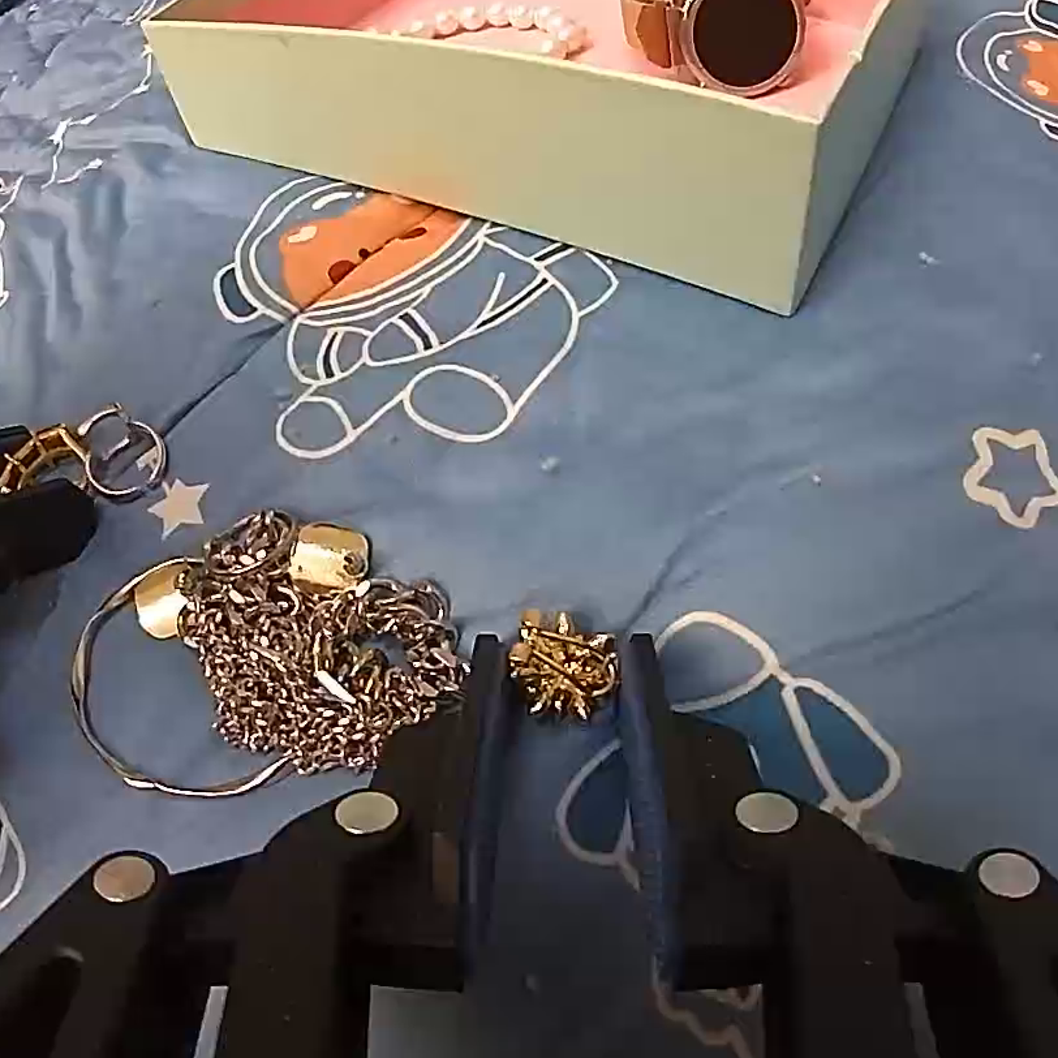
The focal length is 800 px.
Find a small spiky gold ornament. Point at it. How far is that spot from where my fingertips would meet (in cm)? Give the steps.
Where the fingertips would meet: at (564, 672), depth ≈ 12.9 cm
Small spiky gold ornament: at (562, 661), depth ≈ 11.8 cm
Ahead = object depth - fingertip depth = 11.8 - 12.9 = -1.1 cm
Right of the fingertips ≈ 0.0 cm
Down from the fingertips ≈ -0.5 cm
Straight-line distance = sqrt(ahead^2 + right^2 + down^2) = sqrt((-1.1)^2 + 0.0^2 + (-0.5)^2) = 1.2 cm
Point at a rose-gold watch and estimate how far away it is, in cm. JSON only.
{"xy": [738, 29], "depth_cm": 19.6}
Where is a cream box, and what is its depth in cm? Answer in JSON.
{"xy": [510, 133], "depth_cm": 16.0}
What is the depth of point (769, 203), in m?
0.14
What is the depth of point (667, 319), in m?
0.16
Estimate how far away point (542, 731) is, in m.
0.11
